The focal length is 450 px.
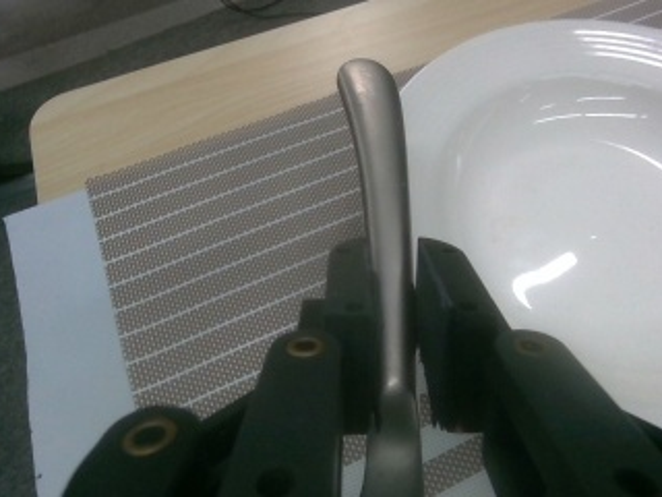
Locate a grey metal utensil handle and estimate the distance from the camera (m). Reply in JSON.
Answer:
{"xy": [377, 187], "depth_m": 0.108}

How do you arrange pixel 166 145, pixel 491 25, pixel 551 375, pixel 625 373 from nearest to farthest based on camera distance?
1. pixel 551 375
2. pixel 625 373
3. pixel 166 145
4. pixel 491 25

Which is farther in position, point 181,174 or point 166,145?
point 166,145

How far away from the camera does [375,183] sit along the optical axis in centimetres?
10.8

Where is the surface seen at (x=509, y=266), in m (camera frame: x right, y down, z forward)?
(0.078, 0.008, 0.193)

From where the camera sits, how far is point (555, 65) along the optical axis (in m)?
0.210

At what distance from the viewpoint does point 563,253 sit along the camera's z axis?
0.194 metres

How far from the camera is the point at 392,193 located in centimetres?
10.7

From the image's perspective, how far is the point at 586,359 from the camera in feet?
0.569

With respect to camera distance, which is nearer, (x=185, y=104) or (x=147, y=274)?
(x=147, y=274)

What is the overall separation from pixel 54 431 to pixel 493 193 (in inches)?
8.33

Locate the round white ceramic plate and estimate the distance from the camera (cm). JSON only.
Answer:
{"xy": [617, 208], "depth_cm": 20.1}

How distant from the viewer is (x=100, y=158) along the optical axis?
26.4 cm

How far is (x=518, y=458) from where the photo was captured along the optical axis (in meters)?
0.062

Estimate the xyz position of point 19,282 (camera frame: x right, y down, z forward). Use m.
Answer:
(-0.142, 0.016, 0.209)

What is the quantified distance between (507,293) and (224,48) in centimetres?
23.5

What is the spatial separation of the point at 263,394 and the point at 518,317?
14.9 centimetres

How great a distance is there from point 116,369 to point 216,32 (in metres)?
1.211

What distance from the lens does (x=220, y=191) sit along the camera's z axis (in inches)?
8.80
